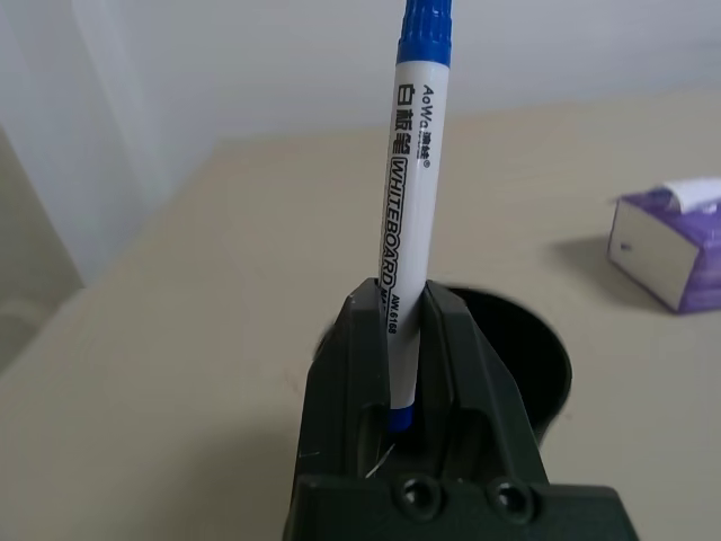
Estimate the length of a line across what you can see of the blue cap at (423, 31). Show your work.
Actual size ≈ 1.2 cm
Endpoints: (402, 30), (450, 33)
Size in the image = sqrt((450 - 402)^2 + (33 - 30)^2) = 48 px
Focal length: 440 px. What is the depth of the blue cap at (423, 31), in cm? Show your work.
Distance from the camera = focal length * actual size / size in the image = 440 * 1.2 / 48 = 11.0 cm
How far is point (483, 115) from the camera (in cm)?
88.7
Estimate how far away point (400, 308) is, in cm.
12.4
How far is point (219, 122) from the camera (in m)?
0.972
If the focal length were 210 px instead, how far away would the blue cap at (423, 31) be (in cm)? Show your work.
Distance from the camera = focal length * actual size / size in the image = 210 * 1.2 / 48 = 5.2 cm
